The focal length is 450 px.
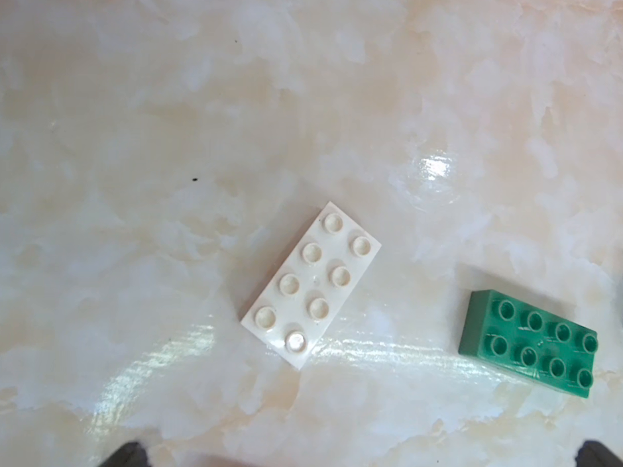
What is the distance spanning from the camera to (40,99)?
21.4 centimetres

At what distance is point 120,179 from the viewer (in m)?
0.213

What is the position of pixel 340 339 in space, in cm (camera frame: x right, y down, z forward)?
(1.5, 4.7, 21.6)

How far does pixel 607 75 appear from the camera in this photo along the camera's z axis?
0.264 metres

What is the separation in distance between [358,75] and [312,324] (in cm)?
12.7

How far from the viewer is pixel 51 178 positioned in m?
0.209

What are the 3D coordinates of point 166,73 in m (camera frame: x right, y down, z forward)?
(-0.069, -0.073, 0.224)

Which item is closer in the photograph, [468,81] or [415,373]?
[415,373]

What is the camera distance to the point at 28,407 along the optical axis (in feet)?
0.639

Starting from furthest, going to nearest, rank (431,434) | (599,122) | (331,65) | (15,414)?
(599,122) > (331,65) > (431,434) > (15,414)

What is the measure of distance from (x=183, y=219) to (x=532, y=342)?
176 millimetres

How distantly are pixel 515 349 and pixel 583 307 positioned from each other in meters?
0.063

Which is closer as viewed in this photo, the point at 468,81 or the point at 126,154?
the point at 126,154

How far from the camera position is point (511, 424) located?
0.722 feet

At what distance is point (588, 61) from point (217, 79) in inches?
9.08

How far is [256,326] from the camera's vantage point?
0.632ft

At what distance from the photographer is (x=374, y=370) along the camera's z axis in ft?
0.707

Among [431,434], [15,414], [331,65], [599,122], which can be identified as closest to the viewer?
[15,414]

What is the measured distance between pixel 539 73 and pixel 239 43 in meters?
0.179

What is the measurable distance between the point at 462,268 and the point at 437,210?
3.2 centimetres

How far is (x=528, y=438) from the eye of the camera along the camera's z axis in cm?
22.0

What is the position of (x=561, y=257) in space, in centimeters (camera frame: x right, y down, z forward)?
(14.3, 1.3, 23.9)

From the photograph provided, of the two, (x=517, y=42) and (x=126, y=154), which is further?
(x=517, y=42)
